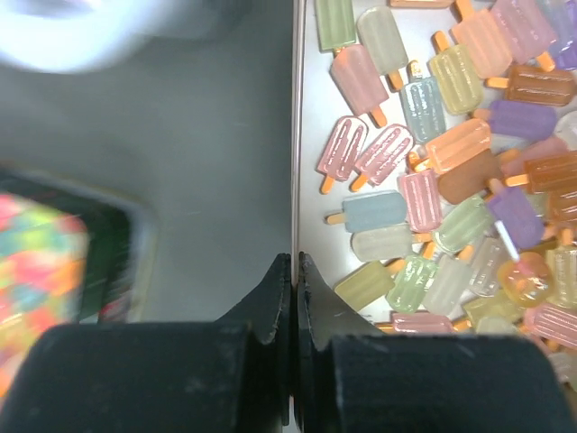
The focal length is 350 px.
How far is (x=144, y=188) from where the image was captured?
20.9cm

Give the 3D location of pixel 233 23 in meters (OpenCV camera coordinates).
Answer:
(-0.032, -0.103, 0.186)

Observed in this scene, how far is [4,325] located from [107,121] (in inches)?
5.83

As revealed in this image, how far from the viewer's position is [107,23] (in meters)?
0.198

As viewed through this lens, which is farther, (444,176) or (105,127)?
(105,127)

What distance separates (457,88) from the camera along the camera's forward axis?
0.142 m

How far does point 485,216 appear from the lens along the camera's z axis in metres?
0.150

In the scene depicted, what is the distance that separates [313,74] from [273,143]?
5.0 cm

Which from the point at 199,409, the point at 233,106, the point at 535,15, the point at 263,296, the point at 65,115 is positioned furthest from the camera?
the point at 65,115

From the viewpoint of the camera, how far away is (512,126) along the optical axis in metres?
0.143

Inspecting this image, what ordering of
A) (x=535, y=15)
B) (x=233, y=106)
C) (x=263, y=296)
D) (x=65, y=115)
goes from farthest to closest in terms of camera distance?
(x=65, y=115) → (x=233, y=106) → (x=535, y=15) → (x=263, y=296)

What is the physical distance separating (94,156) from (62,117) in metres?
0.032

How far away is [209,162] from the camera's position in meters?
0.199

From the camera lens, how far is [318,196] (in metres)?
0.157

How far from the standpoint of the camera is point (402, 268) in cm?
15.9

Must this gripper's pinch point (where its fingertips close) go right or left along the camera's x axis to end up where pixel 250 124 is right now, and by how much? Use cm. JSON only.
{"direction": "left", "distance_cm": 2.4}

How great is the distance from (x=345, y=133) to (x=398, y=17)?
50 mm

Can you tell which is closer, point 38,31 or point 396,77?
point 396,77

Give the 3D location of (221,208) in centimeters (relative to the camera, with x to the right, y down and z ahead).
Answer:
(-4.1, -0.5, 20.1)

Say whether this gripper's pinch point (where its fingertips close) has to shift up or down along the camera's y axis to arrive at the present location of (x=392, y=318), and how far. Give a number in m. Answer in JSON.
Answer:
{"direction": "down", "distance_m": 0.029}

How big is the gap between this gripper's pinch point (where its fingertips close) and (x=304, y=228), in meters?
0.018

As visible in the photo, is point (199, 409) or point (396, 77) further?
point (396, 77)

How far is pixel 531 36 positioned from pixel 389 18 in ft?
0.182

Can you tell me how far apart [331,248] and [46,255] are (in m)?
0.178

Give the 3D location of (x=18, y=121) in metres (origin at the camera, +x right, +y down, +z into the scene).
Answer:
(-0.174, -0.061, 0.221)

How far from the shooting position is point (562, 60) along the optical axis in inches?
5.40

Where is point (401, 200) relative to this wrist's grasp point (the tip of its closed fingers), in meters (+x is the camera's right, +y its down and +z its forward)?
(0.046, -0.026, 0.004)
